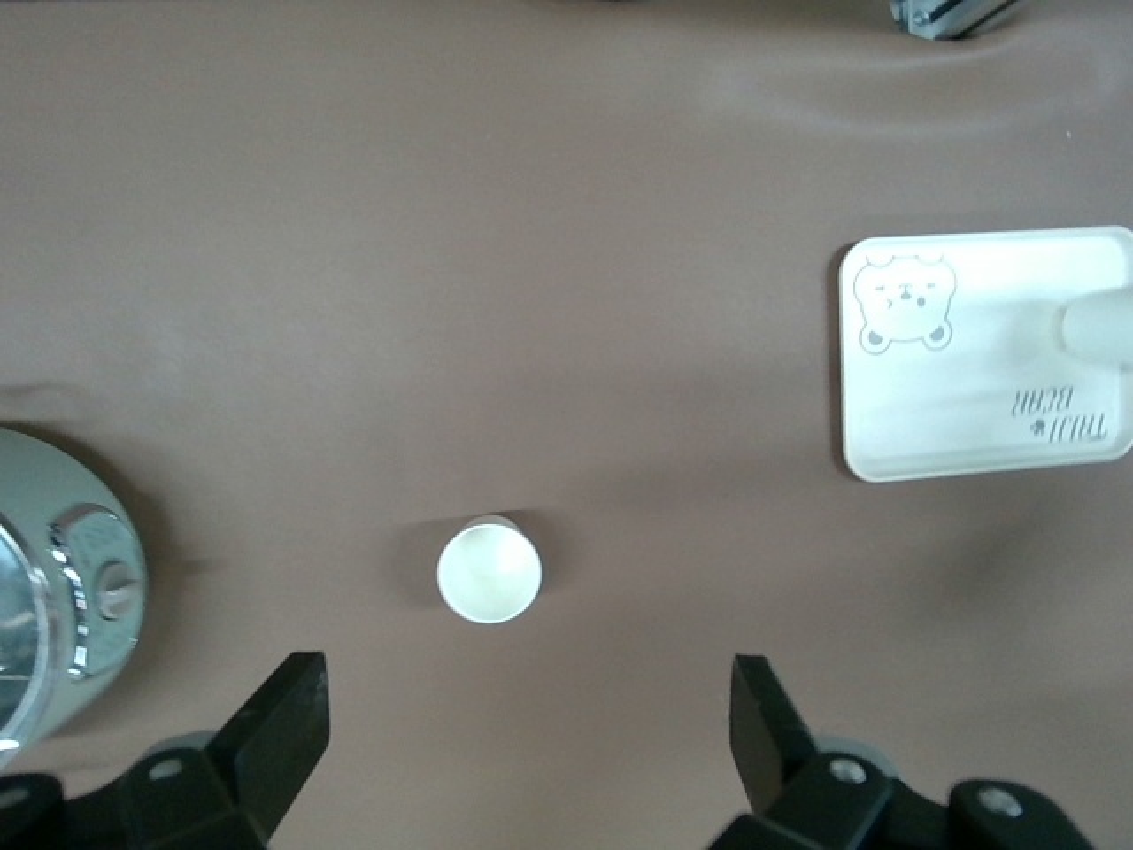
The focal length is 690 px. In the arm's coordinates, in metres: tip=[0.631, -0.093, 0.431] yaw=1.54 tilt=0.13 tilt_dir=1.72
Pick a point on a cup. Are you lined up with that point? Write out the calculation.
Cup: pixel (489, 571)
Going straight down, the gripper lands at: (495, 473)
Offset right in the picture ≈ -0.008 m
Offset up in the picture ≈ -0.070 m
Picture right, in the arm's axes = (cos(yaw), sin(yaw)) = (cos(1.54), sin(1.54)) = (0.031, 1.000)
Picture up, in the arm's axes = (-sin(yaw), cos(yaw)) = (-1.000, 0.031)
Move = offset right * picture right + offset up * picture up = -0.008 * (0.031, 1.000) + (-0.070) * (-1.000, 0.031) = (0.070, -0.010) m
Goal = tip + move = (0.631, -0.093) + (0.070, -0.010) = (0.701, -0.103) m
Distance to move = sqrt(0.070^2 + (-0.010)^2) = 0.071 m
Lined up (within 0.02 m)? 0.071 >= 0.02, so no
